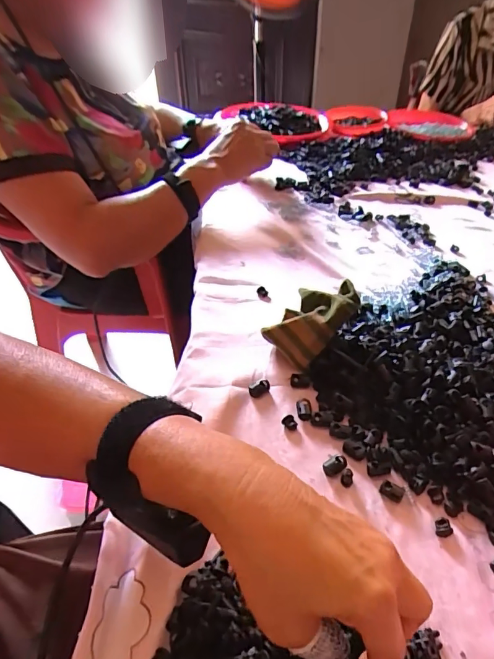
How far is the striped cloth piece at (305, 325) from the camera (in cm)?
46.6
